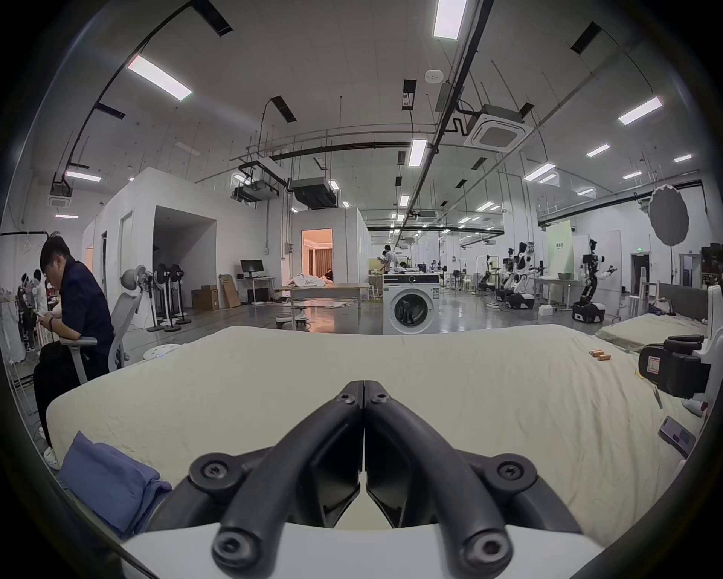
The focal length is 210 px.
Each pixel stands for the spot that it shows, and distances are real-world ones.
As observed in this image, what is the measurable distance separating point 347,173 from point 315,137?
314.4cm

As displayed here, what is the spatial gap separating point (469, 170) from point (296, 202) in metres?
7.253

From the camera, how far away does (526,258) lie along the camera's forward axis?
153.75 inches

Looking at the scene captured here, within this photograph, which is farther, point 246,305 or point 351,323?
point 246,305

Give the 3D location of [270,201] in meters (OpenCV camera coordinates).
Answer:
(-3.072, -2.997, 6.388)

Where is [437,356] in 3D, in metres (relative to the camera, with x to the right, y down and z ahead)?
(0.281, 0.249, 0.740)

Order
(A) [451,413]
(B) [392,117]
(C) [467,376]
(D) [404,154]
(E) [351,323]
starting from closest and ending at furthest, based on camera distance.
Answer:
(A) [451,413], (C) [467,376], (E) [351,323], (B) [392,117], (D) [404,154]

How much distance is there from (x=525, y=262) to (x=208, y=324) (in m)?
6.719

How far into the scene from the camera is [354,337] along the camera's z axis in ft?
3.353

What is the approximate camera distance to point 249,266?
558.3 centimetres

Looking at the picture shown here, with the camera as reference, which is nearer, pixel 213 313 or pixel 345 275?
pixel 213 313

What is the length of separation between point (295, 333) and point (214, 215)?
209.70 inches

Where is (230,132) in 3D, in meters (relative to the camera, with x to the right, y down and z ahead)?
(-4.016, -4.802, 4.523)

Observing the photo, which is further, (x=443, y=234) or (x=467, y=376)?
(x=443, y=234)

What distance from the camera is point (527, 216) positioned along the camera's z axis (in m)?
5.508

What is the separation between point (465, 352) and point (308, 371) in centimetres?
58.4

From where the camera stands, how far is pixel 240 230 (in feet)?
18.303

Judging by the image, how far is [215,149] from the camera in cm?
507.2

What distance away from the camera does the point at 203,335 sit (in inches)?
103.93

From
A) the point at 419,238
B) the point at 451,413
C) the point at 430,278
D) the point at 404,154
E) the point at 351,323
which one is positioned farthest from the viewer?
the point at 419,238

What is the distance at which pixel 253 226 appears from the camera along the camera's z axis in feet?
20.256

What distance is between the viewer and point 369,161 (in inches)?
287.15

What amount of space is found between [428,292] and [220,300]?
5.125m
